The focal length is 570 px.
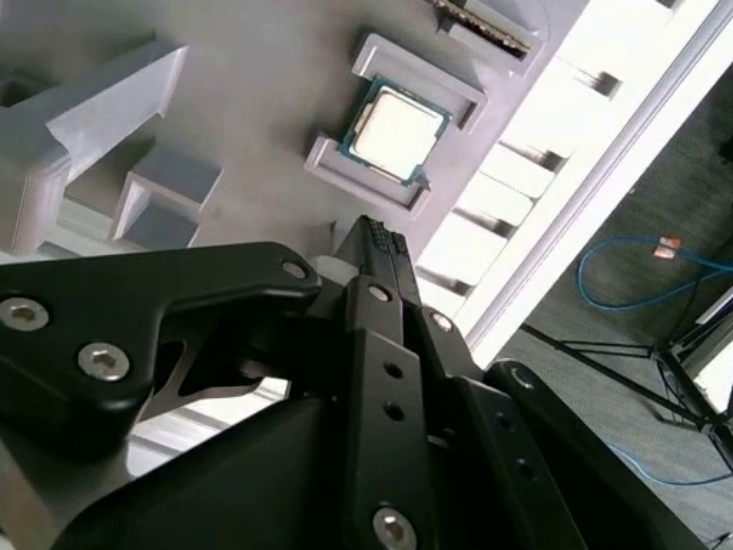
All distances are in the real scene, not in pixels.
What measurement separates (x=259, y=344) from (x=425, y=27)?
7.15 inches

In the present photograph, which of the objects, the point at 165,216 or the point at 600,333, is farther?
the point at 600,333

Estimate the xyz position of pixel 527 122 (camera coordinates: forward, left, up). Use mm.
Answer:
(268, -74, 70)

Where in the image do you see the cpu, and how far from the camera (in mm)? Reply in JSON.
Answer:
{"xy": [397, 131], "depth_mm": 248}

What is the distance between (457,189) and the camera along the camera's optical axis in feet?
0.913

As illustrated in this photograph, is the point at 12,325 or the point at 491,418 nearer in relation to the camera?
the point at 12,325

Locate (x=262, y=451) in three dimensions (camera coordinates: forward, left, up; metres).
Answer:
(0.074, 0.014, -0.023)

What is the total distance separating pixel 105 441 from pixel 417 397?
4.7cm

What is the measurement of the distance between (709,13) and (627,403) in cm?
141.7

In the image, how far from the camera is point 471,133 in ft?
0.864

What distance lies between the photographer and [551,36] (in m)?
0.244

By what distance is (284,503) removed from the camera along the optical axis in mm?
68

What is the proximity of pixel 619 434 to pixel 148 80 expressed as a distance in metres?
1.616

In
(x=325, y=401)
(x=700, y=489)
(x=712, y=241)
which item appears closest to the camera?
(x=325, y=401)

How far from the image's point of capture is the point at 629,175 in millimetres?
283

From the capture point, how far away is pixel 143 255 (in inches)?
3.71

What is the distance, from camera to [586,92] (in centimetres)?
26.2

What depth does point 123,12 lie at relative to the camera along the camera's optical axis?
23.5 centimetres
